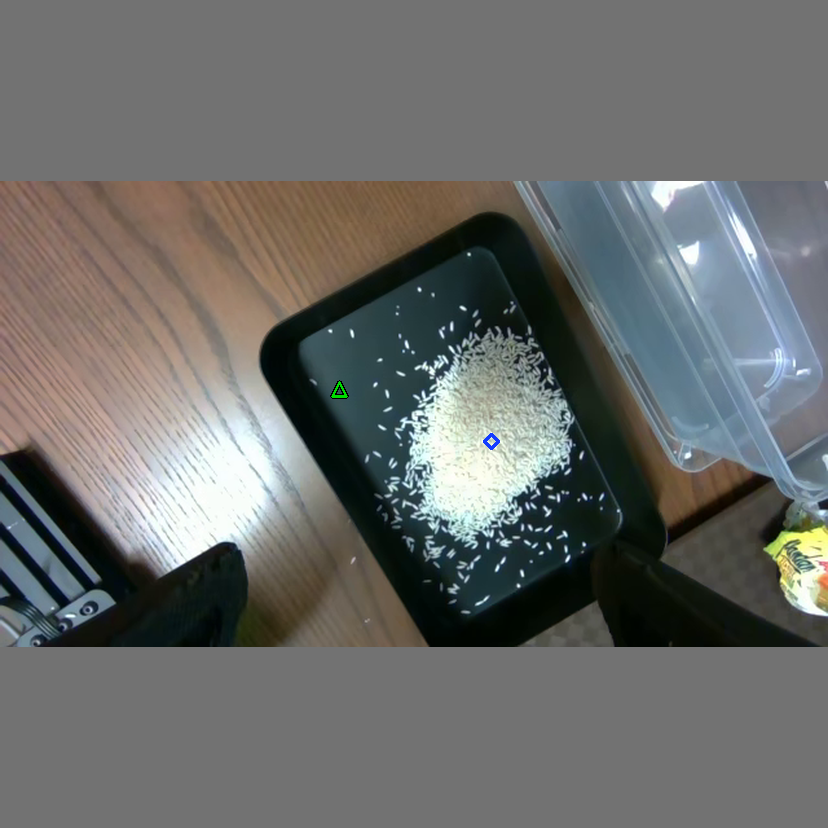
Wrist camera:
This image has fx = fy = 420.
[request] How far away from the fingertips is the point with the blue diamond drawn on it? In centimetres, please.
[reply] 22.5 cm
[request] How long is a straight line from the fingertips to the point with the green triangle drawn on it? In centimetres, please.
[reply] 21.6 cm
